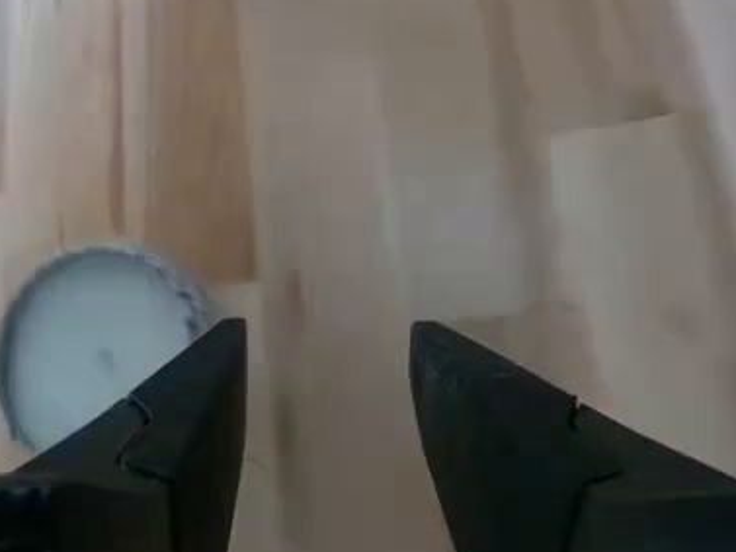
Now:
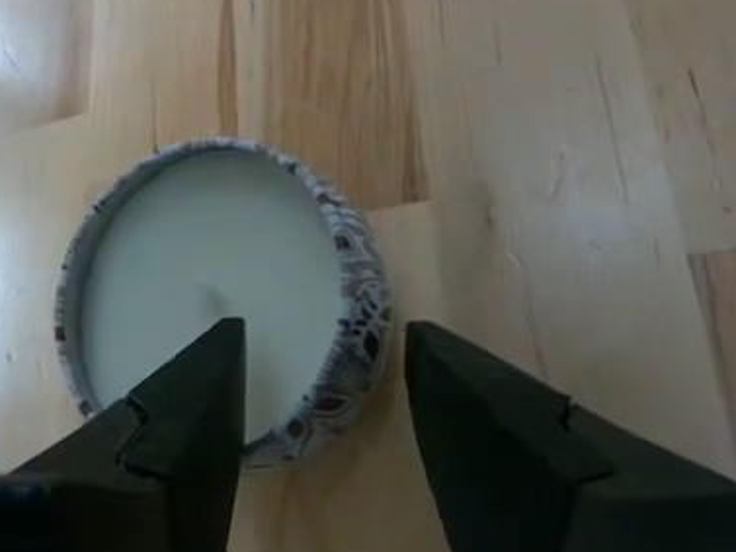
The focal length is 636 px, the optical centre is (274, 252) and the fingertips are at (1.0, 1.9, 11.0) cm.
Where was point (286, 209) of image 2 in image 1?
[156, 304]
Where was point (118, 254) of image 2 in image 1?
[35, 326]
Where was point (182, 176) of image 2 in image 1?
[85, 271]
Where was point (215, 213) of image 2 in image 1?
[109, 302]
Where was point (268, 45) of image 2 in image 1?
[148, 149]
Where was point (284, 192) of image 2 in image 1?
[156, 291]
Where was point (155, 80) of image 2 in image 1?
[59, 171]
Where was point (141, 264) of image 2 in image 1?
[57, 337]
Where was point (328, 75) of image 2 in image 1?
[191, 175]
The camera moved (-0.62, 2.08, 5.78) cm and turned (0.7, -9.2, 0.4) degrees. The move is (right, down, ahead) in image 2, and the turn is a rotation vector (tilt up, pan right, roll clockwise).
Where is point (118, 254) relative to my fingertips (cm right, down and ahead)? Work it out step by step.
In image 1: (35, 326)
Lens distortion: small
Corrected for the turn = (35, 326) rotated by (-0.7, 9.2, -0.4) degrees = (146, 332)
Shift in y = 332 - 254 = 78 px
Pixels from centre = 332 - 252 = 80 px
Depth = (focal length * move down - pixels from centre * move ahead) / shift = (636 * 2.08 - 80 * 5.78) / 78 = (1322.88 - 462.4) / 78 = 860.48 / 78 = 11.0 cm
Right of the camera = (x - centre x) * depth / focal length = (118 - 274) * 11.0 / 636 = -2.7 cm
Down from the camera = (y - centre y) * depth / focal length = (254 - 252) * 11.0 / 636 = 0.0 cm
From the fingertips = (right, down, depth) - fingertips = (-2.7, 0.0, 11.0) - (1.0, 1.9, 11.0) = (-3.7, -1.9, 0.0) cm
Is that point where the fingertips would close? maybe
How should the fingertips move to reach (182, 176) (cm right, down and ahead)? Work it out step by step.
In image 1: (85, 271)
Lens distortion: small
Corrected for the turn = (85, 271) rotated by (-0.7, 9.2, -0.4) degrees = (192, 279)
Shift in y = 279 - 176 = 103 px
Pixels from centre = 279 - 252 = 27 px
Depth = (focal length * move down - pixels from centre * move ahead) / shift = (636 * 2.08 - 27 * 5.78) / 103 = (1322.88 - 156.06) / 103 = 1166.82 / 103 = 11.3 cm
Right of the camera = (x - centre x) * depth / focal length = (182 - 274) * 11.3 / 636 = -1.6 cm
Down from the camera = (y - centre y) * depth / focal length = (176 - 252) * 11.3 / 636 = -1.4 cm
From the fingertips = (right, down, depth) - fingertips = (-1.6, -1.4, 11.3) - (1.0, 1.9, 11.0) = (-2.6, -3.3, 0.3) cm
Is that point where the fingertips would close? no
